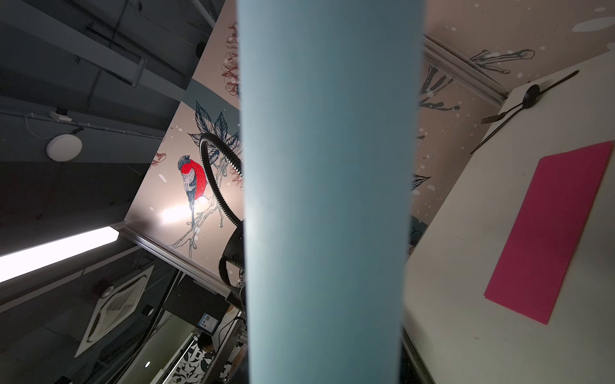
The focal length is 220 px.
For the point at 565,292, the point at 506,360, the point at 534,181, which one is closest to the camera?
the point at 565,292

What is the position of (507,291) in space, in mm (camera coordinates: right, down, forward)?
(351, 168, 381)

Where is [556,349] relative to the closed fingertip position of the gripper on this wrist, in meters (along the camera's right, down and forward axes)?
(0.328, 0.150, 0.195)

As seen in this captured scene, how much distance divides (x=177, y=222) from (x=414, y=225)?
0.868 meters

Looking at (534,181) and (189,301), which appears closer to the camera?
(534,181)

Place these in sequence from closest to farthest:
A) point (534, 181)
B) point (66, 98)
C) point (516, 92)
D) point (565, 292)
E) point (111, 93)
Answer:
point (565, 292), point (534, 181), point (516, 92), point (66, 98), point (111, 93)

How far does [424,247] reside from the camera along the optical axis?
25.89 inches

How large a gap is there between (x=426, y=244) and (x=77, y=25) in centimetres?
297.4

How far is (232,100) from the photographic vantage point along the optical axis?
761 mm

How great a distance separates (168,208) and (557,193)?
3.459 feet

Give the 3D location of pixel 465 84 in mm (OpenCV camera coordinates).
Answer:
(524, -327, 721)

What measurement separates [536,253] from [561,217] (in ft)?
0.220

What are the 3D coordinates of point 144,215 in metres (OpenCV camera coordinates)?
(-0.613, 0.090, 0.804)

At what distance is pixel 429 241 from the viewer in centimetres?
65.2

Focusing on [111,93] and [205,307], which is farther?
[111,93]

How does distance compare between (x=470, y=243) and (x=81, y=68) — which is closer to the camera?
(x=470, y=243)

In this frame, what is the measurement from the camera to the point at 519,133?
1.769 feet

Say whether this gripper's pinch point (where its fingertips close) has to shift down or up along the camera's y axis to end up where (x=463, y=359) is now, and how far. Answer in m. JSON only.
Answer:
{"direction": "down", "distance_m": 0.238}

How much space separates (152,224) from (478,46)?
47.51 inches

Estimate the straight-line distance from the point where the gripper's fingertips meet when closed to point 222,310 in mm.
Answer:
1004

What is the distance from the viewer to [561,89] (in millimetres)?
493

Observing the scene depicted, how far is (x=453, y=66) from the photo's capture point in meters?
0.700

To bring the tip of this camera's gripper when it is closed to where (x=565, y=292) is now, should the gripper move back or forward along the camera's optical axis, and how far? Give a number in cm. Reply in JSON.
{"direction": "forward", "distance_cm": 21.7}

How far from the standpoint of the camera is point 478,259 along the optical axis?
1.524 ft

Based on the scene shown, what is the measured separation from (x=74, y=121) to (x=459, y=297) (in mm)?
2797

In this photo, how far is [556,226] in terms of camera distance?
362 mm

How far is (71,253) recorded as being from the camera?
1.886ft
